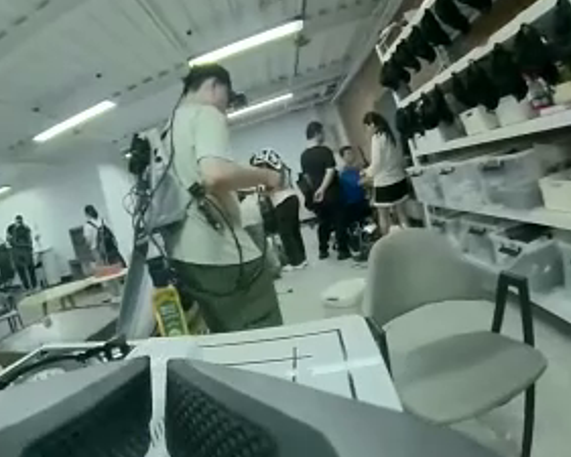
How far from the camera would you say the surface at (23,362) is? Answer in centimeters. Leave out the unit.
37.4
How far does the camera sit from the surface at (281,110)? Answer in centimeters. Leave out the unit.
505.1
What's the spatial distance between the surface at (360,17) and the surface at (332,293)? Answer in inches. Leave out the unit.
141.5
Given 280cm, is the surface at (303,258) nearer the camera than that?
no
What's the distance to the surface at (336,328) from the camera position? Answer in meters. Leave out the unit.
0.587
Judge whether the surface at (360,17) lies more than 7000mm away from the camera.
no
